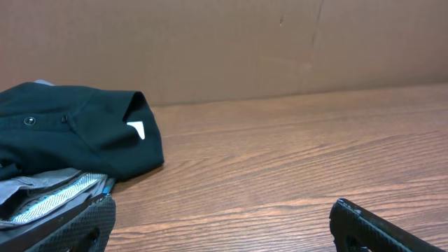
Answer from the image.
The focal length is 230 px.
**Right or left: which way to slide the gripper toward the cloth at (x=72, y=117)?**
left

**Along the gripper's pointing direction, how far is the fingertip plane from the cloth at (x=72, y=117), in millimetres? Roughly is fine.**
211 mm

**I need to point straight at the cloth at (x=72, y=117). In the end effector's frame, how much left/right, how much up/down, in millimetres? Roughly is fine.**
209 mm left / 53 mm down

